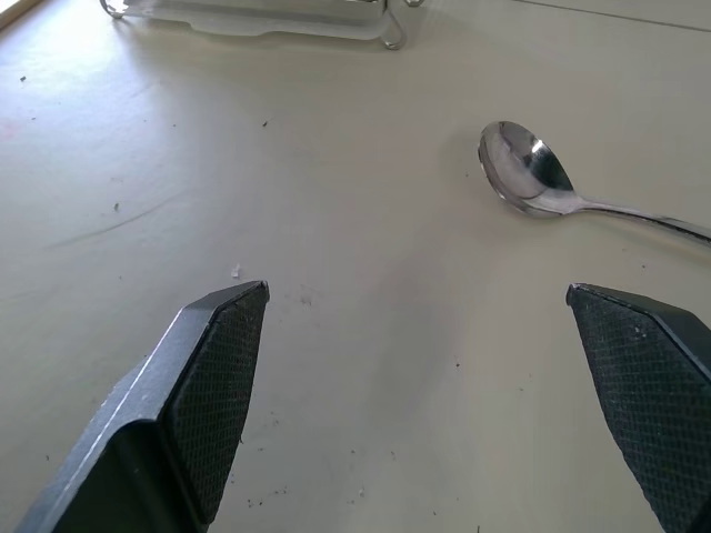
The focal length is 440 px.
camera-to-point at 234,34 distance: 0.28m
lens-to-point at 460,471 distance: 0.13m
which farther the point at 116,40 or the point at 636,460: the point at 116,40
